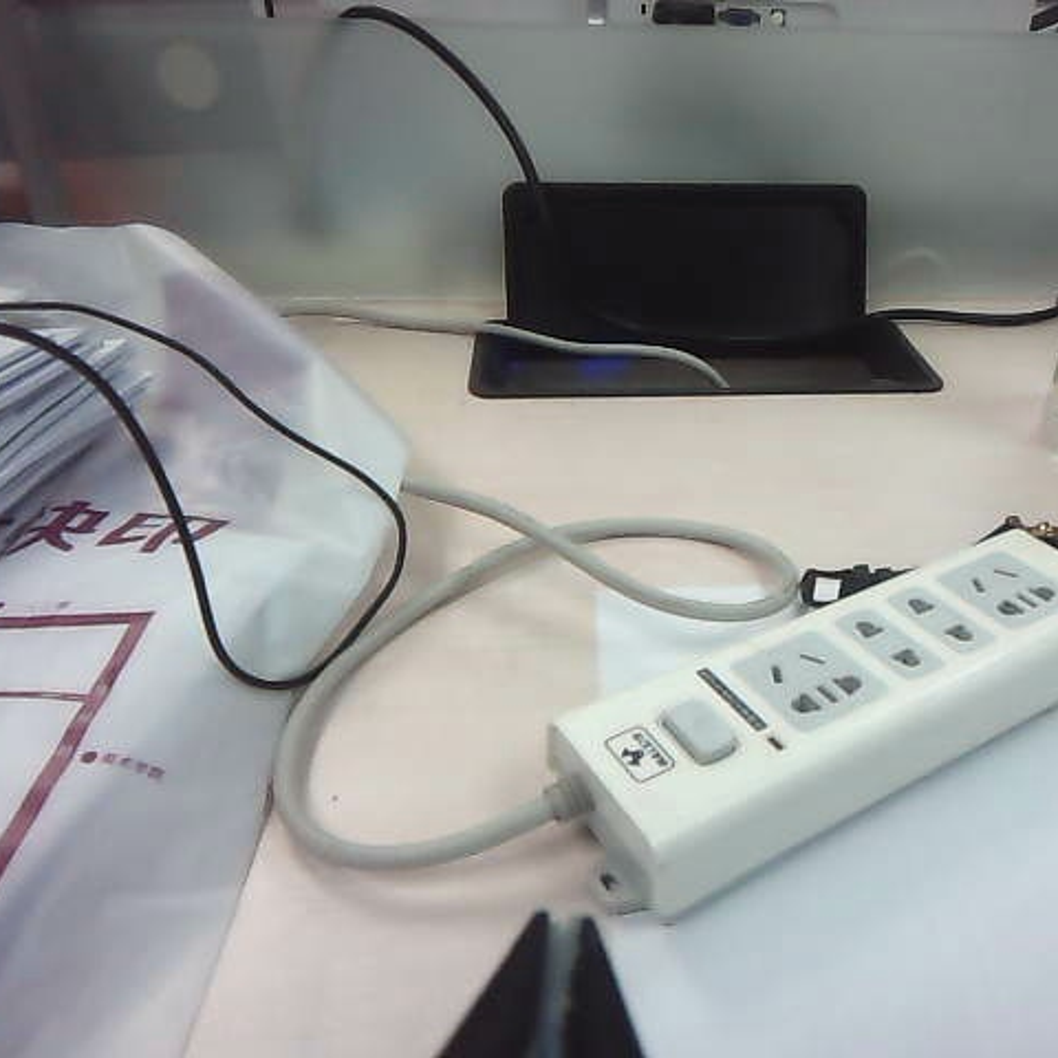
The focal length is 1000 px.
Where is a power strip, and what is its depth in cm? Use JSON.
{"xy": [732, 759], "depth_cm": 26.6}
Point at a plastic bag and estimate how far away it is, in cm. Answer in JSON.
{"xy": [104, 754], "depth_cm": 26.7}
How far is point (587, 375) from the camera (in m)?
0.561
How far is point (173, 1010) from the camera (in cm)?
23.8
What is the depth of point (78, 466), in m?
0.390
